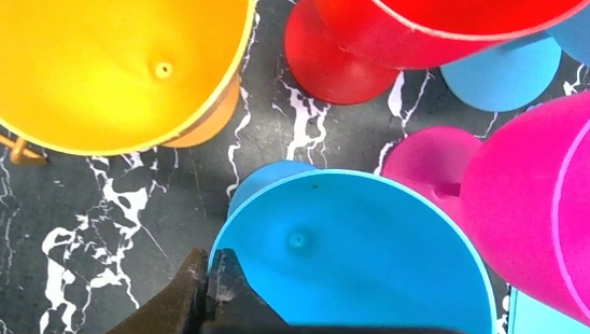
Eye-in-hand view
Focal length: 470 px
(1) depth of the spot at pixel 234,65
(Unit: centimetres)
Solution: 12.0
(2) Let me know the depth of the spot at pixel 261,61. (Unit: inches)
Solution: 11.3
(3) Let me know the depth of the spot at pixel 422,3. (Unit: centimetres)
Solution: 21.7
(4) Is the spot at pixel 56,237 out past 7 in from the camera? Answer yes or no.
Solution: yes
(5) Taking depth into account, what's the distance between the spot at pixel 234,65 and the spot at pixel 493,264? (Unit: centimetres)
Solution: 12.4
